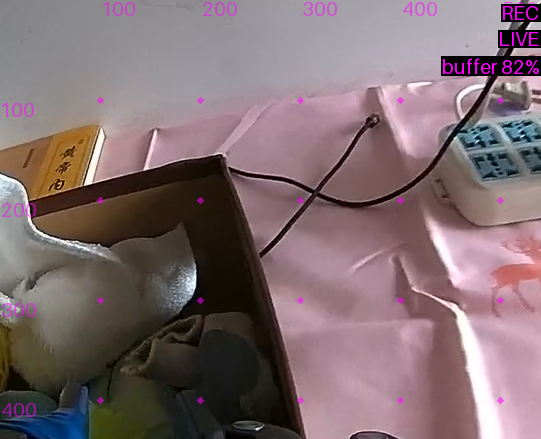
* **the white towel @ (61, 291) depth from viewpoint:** 298 mm.
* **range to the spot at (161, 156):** 532 mm.
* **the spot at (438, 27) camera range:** 544 mm.
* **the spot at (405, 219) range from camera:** 409 mm.
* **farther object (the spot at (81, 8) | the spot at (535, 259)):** The spot at (81, 8).
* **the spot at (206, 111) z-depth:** 577 mm.
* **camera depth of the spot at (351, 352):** 329 mm.
